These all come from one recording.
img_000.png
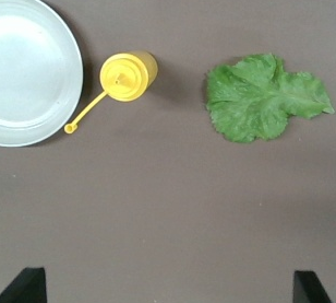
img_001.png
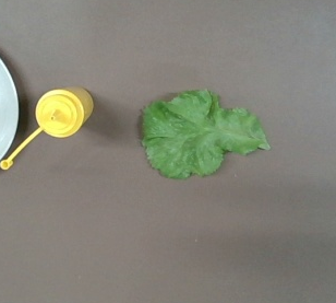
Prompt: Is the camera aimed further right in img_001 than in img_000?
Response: yes

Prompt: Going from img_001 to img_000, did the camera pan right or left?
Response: left

